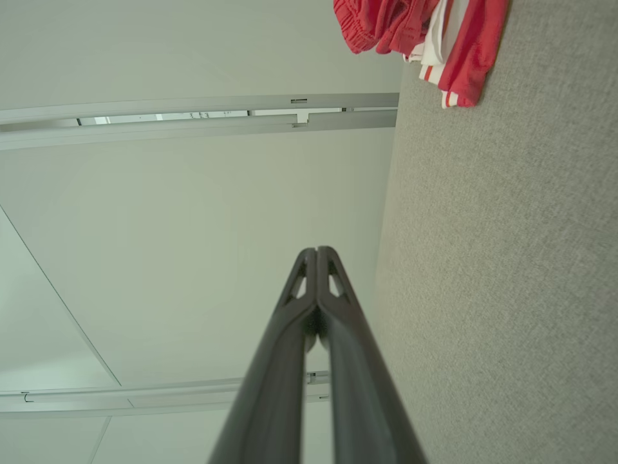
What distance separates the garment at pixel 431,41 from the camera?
208 mm
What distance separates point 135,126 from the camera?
654 mm
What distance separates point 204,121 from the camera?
669 mm
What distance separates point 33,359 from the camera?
1061 mm
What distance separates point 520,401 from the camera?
199 mm
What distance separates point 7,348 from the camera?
1024 mm
